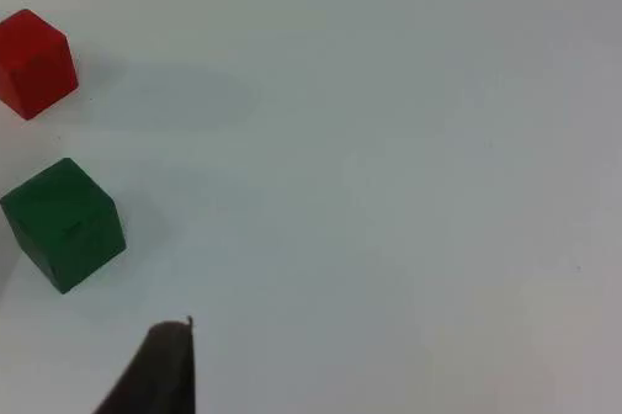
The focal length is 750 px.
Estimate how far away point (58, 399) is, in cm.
40.4
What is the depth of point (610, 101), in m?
0.532
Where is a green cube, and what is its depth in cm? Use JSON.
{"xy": [64, 223], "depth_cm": 41.9}
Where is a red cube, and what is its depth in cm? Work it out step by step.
Pixel: (25, 62)
Edges: (3, 19), (51, 105)
Size in the image = sqrt((51 - 3)^2 + (105 - 19)^2) = 98 px
Actual size: about 6.8 cm
Distance from the camera = focal length * actual size / size in the image = 750 * 6.8 / 98 = 52.0 cm
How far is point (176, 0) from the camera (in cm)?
62.5
